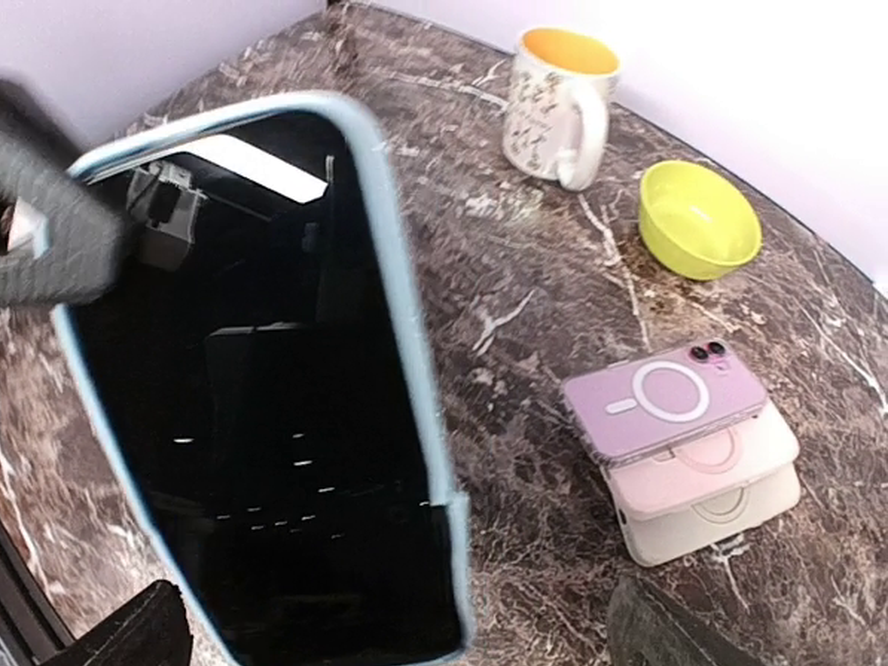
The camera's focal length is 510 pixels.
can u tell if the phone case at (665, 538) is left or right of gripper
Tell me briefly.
Hmm, right.
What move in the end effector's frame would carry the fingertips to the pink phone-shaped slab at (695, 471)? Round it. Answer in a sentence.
You'd move 0.19 meters right, 0.10 meters down and 0.16 meters forward.
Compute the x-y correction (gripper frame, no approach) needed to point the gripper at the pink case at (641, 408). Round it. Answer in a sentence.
Aligning the claw with the pink case at (641, 408) in the end effector's frame takes 0.16 meters right and 0.07 meters down.
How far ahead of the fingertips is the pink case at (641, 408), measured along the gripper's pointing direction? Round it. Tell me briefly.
Still 0.20 meters.
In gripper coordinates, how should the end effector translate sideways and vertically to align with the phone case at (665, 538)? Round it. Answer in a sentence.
In the tool frame, pointing the fingers straight at the phone case at (665, 538) calls for a shift of 0.17 meters right and 0.13 meters down.
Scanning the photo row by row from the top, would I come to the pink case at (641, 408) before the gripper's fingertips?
Yes.
